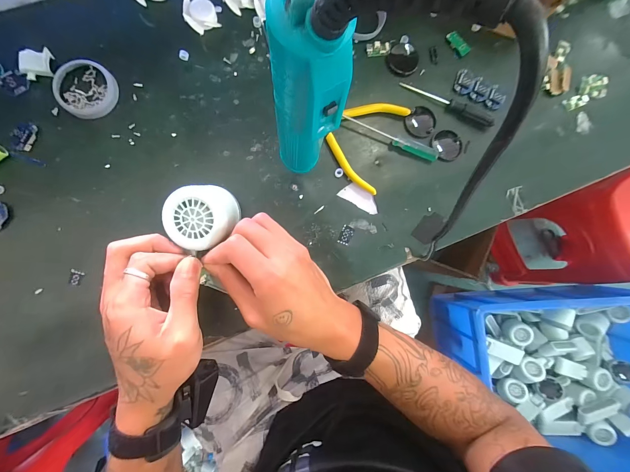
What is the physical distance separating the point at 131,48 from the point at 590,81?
55.2cm

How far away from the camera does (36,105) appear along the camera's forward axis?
0.959ft

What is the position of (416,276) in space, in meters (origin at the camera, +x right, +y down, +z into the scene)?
(0.427, 0.170, 1.183)

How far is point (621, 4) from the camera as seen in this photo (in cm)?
37.4

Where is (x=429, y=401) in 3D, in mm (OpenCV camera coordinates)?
(117, 170, 288)

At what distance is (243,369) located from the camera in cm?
47.7

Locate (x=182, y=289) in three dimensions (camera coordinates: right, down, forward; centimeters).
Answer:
(-11.4, 4.6, 24.1)

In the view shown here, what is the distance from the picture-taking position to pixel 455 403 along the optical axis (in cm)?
29.0

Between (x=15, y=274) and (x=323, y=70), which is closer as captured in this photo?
(x=323, y=70)

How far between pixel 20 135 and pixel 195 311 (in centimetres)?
26.3

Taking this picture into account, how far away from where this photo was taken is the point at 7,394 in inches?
11.01

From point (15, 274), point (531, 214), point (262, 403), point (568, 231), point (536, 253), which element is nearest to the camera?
point (15, 274)

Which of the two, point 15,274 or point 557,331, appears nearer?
point 15,274

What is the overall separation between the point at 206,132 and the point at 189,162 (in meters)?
0.038

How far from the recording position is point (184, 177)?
30.6cm

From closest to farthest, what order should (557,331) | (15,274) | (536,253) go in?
(15,274) < (557,331) < (536,253)

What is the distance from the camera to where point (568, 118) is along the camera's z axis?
358 millimetres

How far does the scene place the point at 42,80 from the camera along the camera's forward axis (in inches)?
11.45

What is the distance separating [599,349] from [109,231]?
1.182 metres

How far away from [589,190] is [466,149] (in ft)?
2.395

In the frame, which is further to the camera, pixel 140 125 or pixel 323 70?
pixel 140 125

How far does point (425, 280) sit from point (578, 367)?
509 mm

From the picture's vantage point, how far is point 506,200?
1.119 feet
